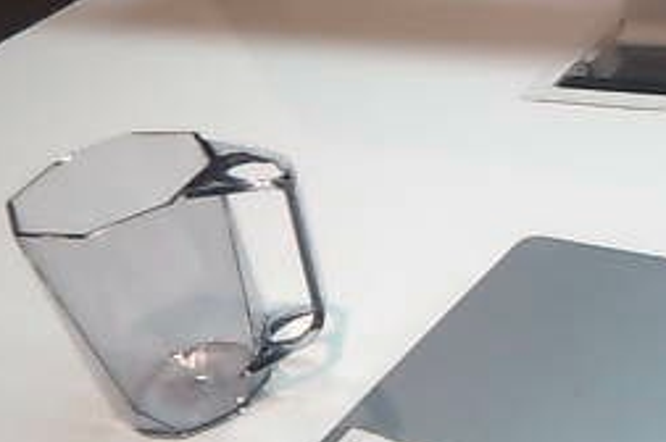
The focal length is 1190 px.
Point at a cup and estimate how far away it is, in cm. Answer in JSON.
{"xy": [127, 232], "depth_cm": 42.5}
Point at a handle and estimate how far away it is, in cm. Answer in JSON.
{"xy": [232, 172], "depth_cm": 45.4}
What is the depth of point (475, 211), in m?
0.58
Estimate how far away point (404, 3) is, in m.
0.84
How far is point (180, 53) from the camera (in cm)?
85.6
